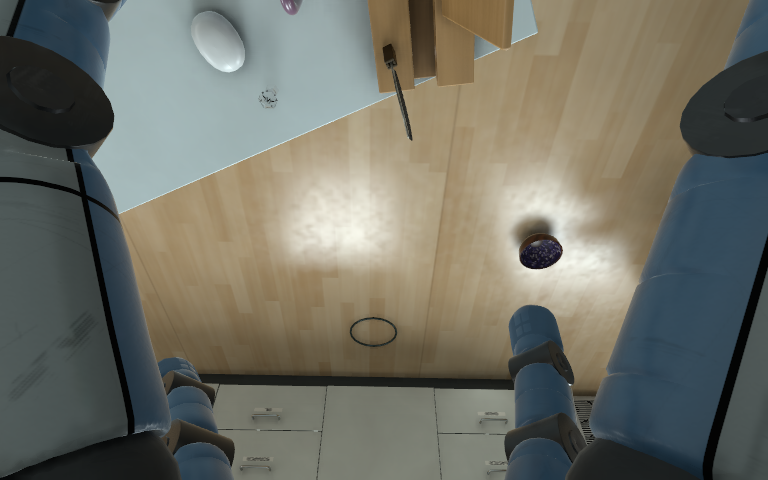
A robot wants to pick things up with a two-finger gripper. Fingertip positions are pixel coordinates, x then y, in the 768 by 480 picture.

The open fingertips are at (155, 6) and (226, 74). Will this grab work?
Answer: No

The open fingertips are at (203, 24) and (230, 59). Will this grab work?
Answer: No

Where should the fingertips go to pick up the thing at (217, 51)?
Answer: [[196, 51], [247, 26]]

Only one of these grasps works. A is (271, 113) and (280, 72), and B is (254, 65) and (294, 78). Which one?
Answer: A

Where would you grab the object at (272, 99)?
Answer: [[254, 83], [288, 100]]

